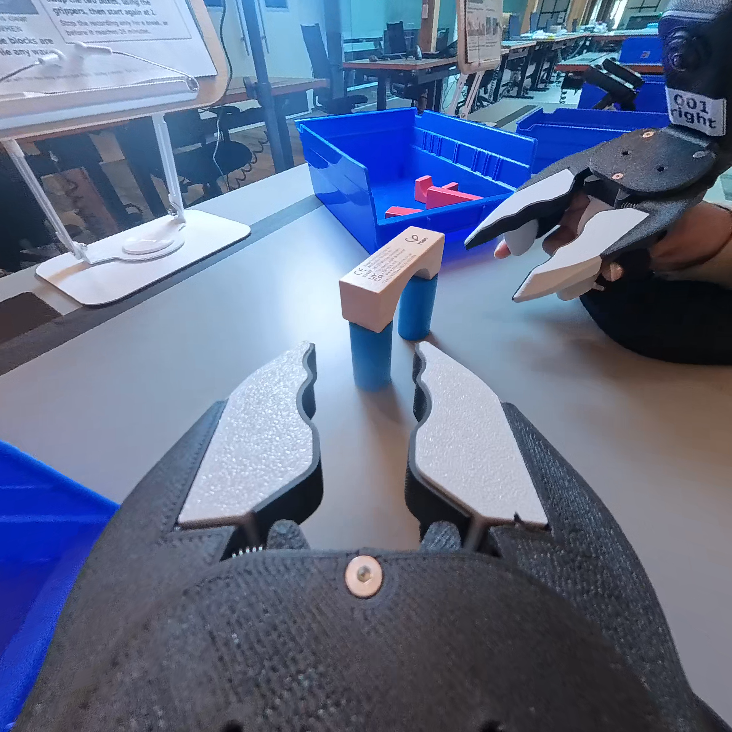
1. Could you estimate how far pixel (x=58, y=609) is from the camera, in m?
0.111 meters
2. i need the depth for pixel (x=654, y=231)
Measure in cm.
19.4 centimeters
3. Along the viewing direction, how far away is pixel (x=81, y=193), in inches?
51.1 inches
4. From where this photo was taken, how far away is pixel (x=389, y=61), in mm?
2708 millimeters
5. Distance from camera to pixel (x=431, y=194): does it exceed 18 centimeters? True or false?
true
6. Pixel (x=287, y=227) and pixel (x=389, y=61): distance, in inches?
132.8 inches
